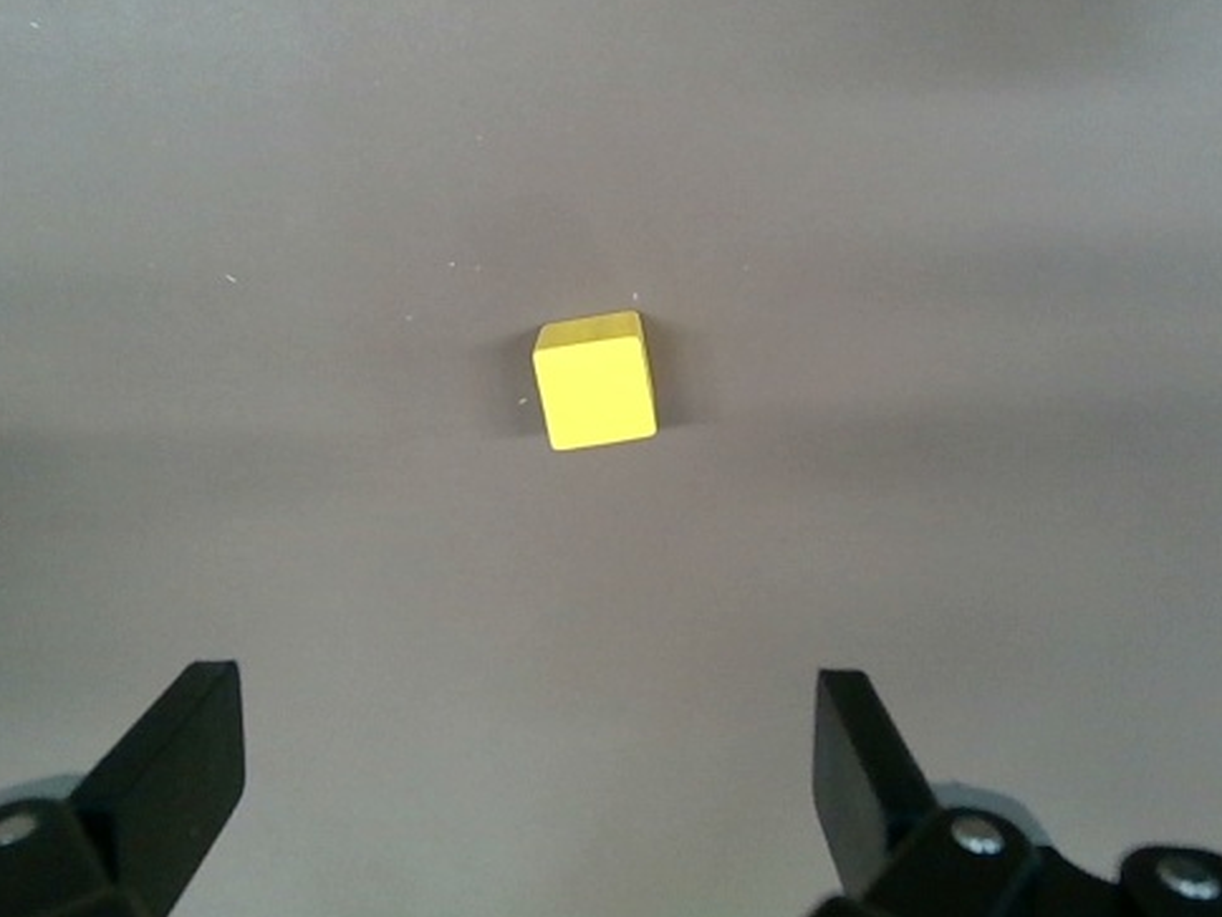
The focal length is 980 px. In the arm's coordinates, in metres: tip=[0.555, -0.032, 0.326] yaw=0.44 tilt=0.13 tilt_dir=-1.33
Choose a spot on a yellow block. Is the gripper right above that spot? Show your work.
Yellow block: at (592, 372)
Spot straight below the gripper: (589, 298)
Offset right in the image ~ 0.002 m
Offset up in the image ~ -0.024 m
Image right, in the arm's axes = (cos(yaw), sin(yaw)) = (cos(0.44), sin(0.44)) = (0.905, 0.426)
Image up, in the arm's axes = (-sin(yaw), cos(yaw)) = (-0.426, 0.905)
Move = offset right * image right + offset up * image up = 0.002 * (0.905, 0.426) + (-0.024) * (-0.426, 0.905) = (0.012, -0.021) m
Target = tip + move = (0.555, -0.032) + (0.012, -0.021) = (0.567, -0.053) m
Length of the move = sqrt(0.012**2 + (-0.021)**2) = 0.024 m
Lined up (within 0.02 m)? 0.024 >= 0.02, so no
